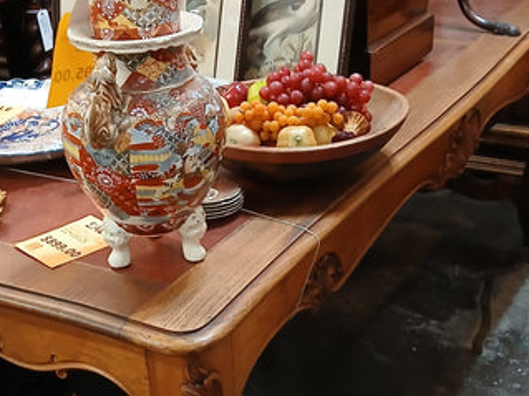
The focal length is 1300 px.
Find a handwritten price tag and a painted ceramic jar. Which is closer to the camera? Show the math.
Handwritten price tag: at (67, 65), depth ≈ 210.2 cm
Painted ceramic jar: at (146, 146), depth ≈ 172.5 cm
Comparison: 172.5 < 210.2
Answer: painted ceramic jar
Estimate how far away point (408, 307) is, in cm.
304.8
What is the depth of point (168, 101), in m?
1.73
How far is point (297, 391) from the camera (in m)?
2.80
